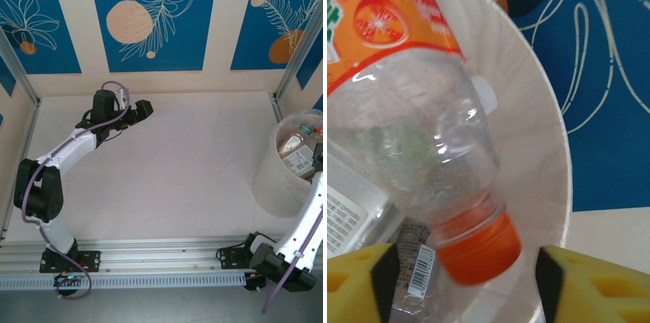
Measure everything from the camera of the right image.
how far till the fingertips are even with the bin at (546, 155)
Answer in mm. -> That'd be 100 millimetres.
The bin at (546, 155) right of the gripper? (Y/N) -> Y.
